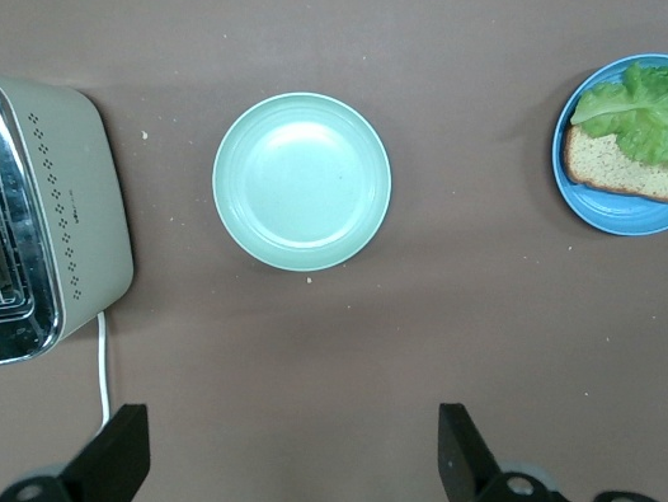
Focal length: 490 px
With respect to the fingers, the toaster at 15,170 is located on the left.
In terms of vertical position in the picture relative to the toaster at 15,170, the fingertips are further down.
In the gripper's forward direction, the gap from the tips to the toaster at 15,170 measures 233 millimetres.
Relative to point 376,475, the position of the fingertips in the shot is higher.
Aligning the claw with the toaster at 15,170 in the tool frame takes 238 millimetres left and 87 millimetres up.
